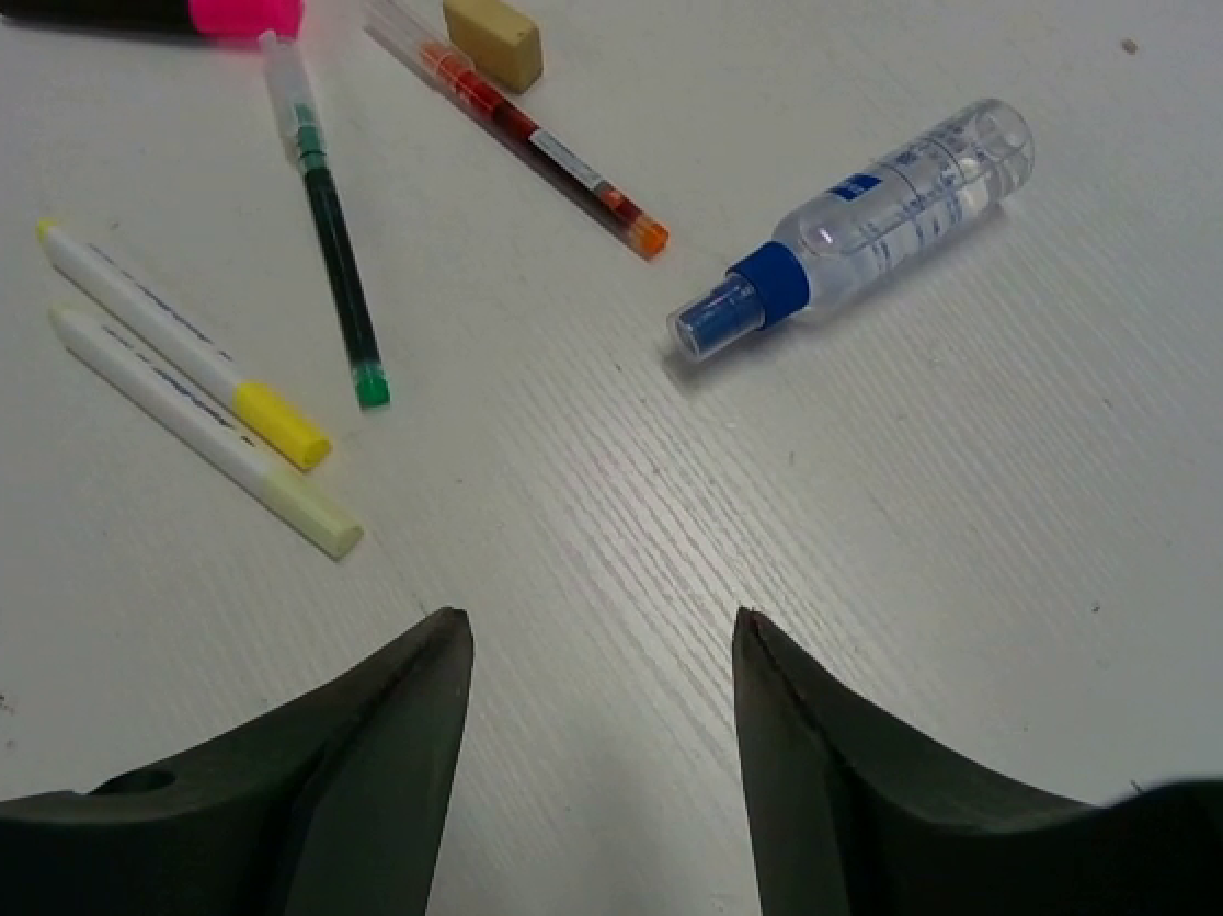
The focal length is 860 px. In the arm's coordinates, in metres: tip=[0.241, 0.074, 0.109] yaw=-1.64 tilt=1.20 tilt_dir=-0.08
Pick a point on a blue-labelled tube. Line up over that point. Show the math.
Blue-labelled tube: pixel (869, 218)
Where the gripper would land: (599, 700)
Error right in the image: about 0.078 m
Error up in the image: about 0.142 m
Image right, in the arm's axes = (cos(yaw), sin(yaw)) = (cos(-1.64), sin(-1.64)) = (-0.069, -0.998)
Image up, in the arm's axes = (-sin(yaw), cos(yaw)) = (0.998, -0.069)
Move = error right * image right + error up * image up = 0.078 * (-0.069, -0.998) + 0.142 * (0.998, -0.069) = (0.136, -0.088) m
Goal = tip + move = (0.241, 0.074) + (0.136, -0.088) = (0.377, -0.014) m
Distance to move = sqrt(0.136^2 + (-0.088)^2) = 0.162 m
Lined up already (within 0.02 m)? 0.162 >= 0.02, so no
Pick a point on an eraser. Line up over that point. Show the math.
Eraser: pixel (492, 36)
Where the gripper would land: (599, 700)
Error right in the image: about -0.041 m
Error up in the image: about 0.216 m
Image right, in the arm's axes = (cos(yaw), sin(yaw)) = (cos(-1.64), sin(-1.64)) = (-0.069, -0.998)
Image up, in the arm's axes = (-sin(yaw), cos(yaw)) = (0.998, -0.069)
Move = error right * image right + error up * image up = -0.041 * (-0.069, -0.998) + 0.216 * (0.998, -0.069) = (0.218, 0.026) m
Goal = tip + move = (0.241, 0.074) + (0.218, 0.026) = (0.459, 0.100) m
Distance to move = sqrt(0.218^2 + 0.026^2) = 0.220 m
Lined up already (within 0.02 m)? 0.220 >= 0.02, so no
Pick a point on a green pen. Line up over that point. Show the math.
Green pen: pixel (327, 239)
Where the gripper would land: (599, 700)
Error right in the image: about -0.091 m
Error up in the image: about 0.144 m
Image right, in the arm's axes = (cos(yaw), sin(yaw)) = (cos(-1.64), sin(-1.64)) = (-0.069, -0.998)
Image up, in the arm's axes = (-sin(yaw), cos(yaw)) = (0.998, -0.069)
Move = error right * image right + error up * image up = -0.091 * (-0.069, -0.998) + 0.144 * (0.998, -0.069) = (0.150, 0.081) m
Goal = tip + move = (0.241, 0.074) + (0.150, 0.081) = (0.391, 0.155) m
Distance to move = sqrt(0.150^2 + 0.081^2) = 0.170 m
Lined up already (within 0.02 m)? 0.170 >= 0.02, so no
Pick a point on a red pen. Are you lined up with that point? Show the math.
Red pen: pixel (527, 134)
Where the gripper would land: (599, 700)
Error right in the image: about -0.029 m
Error up in the image: about 0.186 m
Image right, in the arm's axes = (cos(yaw), sin(yaw)) = (cos(-1.64), sin(-1.64)) = (-0.069, -0.998)
Image up, in the arm's axes = (-sin(yaw), cos(yaw)) = (0.998, -0.069)
Move = error right * image right + error up * image up = -0.029 * (-0.069, -0.998) + 0.186 * (0.998, -0.069) = (0.188, 0.016) m
Goal = tip + move = (0.241, 0.074) + (0.188, 0.016) = (0.429, 0.090) m
Distance to move = sqrt(0.188^2 + 0.016^2) = 0.189 m
Lined up (within 0.02 m)? 0.189 >= 0.02, so no
